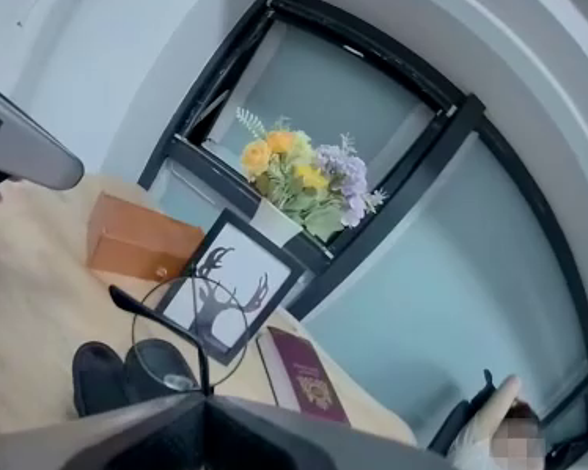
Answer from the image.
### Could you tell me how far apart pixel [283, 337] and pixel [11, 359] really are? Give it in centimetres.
45.1 cm.

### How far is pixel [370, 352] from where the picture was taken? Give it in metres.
1.059 m.

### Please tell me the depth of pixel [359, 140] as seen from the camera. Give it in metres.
1.050 m.

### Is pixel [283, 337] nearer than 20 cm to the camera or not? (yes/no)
No.

